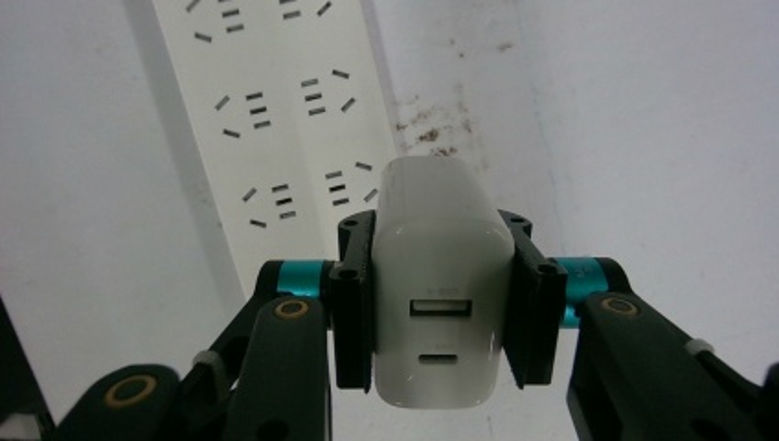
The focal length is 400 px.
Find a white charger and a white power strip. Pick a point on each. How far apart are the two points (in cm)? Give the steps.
White charger: at (441, 256), depth: about 8.2 cm
White power strip: at (274, 65), depth: about 17.4 cm
Difference across the image: about 9.7 cm
Depth difference = 17.4 - 8.2 = 9.2 cm
Distance = sqrt(difference across the image^2 + depth difference^2) = sqrt(9.7^2 + 9.2^2) = 13.4 cm
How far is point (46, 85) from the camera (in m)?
0.196
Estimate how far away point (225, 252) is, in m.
0.214
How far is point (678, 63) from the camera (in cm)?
21.5
